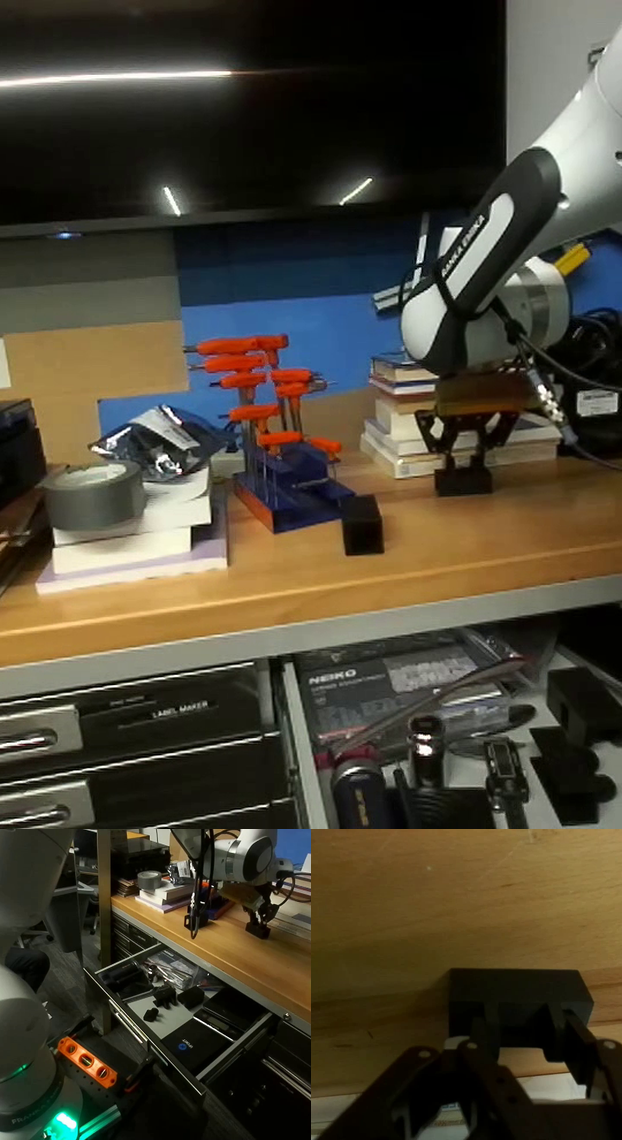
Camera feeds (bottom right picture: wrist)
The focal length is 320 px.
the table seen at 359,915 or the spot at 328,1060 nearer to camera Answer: Comparing how far the table seen at 359,915 and the spot at 328,1060 are from the camera, the nearer is the table seen at 359,915.
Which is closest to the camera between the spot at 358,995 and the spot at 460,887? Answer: In the comparison between the spot at 358,995 and the spot at 460,887, the closer to the camera is the spot at 460,887.
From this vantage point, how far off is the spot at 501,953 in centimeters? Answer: The image puts the spot at 501,953 at a depth of 18.2 cm.
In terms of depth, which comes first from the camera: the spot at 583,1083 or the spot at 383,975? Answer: The spot at 583,1083 and the spot at 383,975 differ in depth, and the closer of them is the spot at 583,1083.
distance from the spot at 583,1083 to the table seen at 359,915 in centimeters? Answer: Measured in 3D, the distance from the spot at 583,1083 to the table seen at 359,915 is 13.8 cm.
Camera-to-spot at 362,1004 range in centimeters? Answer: The spot at 362,1004 lies at roughly 21.1 cm from the camera.
